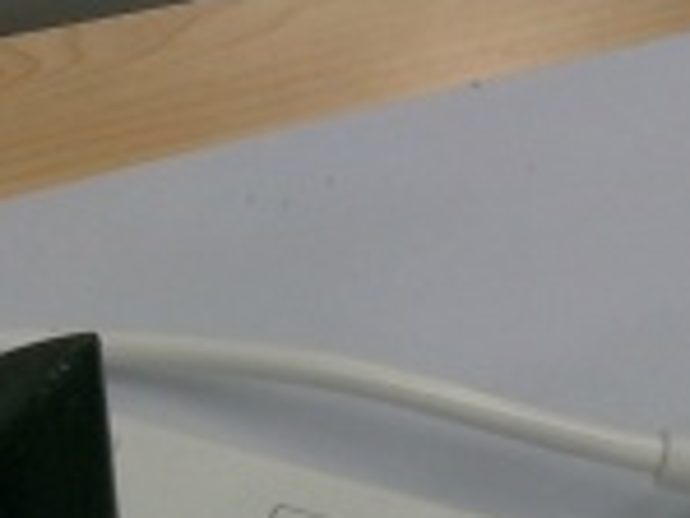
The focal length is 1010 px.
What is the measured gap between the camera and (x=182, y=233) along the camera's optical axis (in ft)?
0.787

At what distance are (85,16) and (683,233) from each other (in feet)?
4.374

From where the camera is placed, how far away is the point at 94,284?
228mm

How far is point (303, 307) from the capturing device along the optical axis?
226 millimetres

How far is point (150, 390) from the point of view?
0.210 meters

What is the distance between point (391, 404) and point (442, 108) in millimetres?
114

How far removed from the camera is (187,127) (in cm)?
30.4

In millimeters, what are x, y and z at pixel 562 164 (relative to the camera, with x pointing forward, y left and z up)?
(264, -58, 25)

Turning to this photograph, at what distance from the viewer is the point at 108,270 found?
0.231 metres

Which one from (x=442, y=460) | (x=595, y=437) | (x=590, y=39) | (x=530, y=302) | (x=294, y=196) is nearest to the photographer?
(x=595, y=437)

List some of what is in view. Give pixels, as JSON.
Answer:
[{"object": "looped cord", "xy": [122, 363]}]

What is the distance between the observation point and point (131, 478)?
165mm

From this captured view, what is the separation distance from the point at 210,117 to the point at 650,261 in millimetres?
139

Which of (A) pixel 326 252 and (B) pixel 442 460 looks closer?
(B) pixel 442 460

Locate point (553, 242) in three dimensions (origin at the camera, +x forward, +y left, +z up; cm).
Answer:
(24.4, -5.1, 0.4)

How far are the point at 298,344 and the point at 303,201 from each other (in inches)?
1.79

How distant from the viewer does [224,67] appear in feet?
1.065

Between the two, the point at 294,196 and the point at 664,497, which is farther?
the point at 294,196
